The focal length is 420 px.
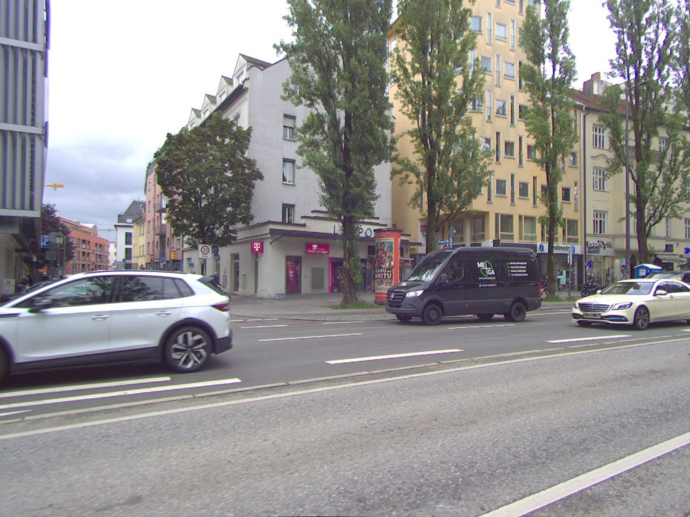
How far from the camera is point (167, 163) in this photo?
23.5 meters

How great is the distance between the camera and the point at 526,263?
16.1 m

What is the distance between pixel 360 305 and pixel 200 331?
1412 centimetres

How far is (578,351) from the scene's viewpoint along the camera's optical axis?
7.80 metres

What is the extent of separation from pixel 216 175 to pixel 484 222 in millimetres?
21186

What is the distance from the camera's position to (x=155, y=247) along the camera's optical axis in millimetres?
55598

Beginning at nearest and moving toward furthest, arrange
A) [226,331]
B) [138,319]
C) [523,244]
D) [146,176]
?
[138,319], [226,331], [523,244], [146,176]

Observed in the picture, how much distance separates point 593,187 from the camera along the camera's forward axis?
39806 mm

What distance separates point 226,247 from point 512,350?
2833 cm

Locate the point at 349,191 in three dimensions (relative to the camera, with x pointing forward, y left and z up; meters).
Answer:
(20.77, -0.21, 3.12)

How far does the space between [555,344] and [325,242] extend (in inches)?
884

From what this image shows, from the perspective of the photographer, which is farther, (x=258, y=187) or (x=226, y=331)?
(x=258, y=187)

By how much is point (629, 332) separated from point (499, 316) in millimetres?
5176

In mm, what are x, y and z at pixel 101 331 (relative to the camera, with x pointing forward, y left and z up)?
(6037, 3584, -1027)

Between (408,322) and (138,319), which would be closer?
(138,319)

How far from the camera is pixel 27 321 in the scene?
5589 mm

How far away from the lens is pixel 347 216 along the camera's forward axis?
21788 mm

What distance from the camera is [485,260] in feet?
50.4

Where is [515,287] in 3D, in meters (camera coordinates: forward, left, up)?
(15.75, -6.16, -1.01)

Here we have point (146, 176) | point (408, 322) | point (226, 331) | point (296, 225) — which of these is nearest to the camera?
point (226, 331)

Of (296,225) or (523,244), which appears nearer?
(296,225)

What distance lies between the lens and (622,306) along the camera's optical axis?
13440 millimetres

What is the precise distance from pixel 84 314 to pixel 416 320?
419 inches
